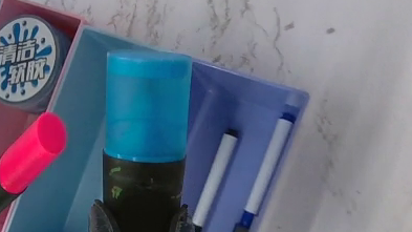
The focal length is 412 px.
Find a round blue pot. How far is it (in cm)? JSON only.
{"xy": [25, 63], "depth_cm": 27.5}
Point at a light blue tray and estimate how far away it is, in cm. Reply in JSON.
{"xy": [69, 194], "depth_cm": 32.7}
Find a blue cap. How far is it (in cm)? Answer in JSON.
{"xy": [148, 121], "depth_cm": 11.9}
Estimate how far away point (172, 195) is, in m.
0.129
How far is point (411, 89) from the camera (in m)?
0.261
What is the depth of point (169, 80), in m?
0.118
